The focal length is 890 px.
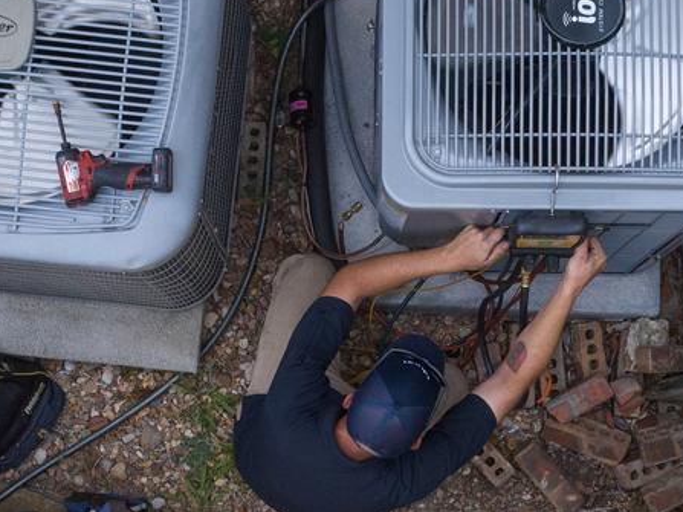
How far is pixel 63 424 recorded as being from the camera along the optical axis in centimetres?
321

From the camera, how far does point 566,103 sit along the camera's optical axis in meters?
1.87

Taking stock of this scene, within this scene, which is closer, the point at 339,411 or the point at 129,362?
the point at 339,411

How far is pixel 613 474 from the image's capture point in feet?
10.5

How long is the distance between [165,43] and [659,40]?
1.07 m

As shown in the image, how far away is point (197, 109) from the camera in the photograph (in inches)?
79.7

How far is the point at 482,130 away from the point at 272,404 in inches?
42.0

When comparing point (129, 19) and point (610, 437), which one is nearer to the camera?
point (129, 19)

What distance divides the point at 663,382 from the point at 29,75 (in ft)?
7.74

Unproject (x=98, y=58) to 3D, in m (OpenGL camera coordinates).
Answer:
(-0.55, 0.45, -2.01)

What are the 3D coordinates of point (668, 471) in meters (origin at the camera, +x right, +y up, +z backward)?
(1.15, -0.76, -3.15)

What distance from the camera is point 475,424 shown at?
8.49 feet

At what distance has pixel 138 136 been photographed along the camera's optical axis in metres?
1.98

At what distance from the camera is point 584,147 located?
6.15 feet

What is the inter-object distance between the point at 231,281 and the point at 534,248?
4.65 ft

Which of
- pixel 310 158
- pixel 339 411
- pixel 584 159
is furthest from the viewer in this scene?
pixel 310 158

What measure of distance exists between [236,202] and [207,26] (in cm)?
122

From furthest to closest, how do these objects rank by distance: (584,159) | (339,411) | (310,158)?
1. (310,158)
2. (339,411)
3. (584,159)

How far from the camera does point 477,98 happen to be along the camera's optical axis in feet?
6.20

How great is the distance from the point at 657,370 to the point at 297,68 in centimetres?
166

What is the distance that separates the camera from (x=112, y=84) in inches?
77.3

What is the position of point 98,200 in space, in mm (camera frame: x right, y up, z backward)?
(-535, 121, -1948)
